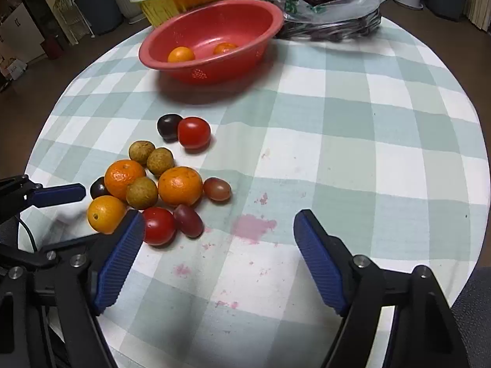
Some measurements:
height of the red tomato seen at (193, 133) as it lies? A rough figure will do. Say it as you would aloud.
Three centimetres.
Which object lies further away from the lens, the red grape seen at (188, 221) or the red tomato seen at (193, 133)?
The red tomato.
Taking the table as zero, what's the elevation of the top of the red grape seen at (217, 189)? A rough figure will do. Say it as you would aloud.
Two centimetres.
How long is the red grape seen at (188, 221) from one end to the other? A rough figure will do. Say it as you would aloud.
Three centimetres.
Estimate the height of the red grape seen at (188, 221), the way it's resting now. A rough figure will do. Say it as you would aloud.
Two centimetres.
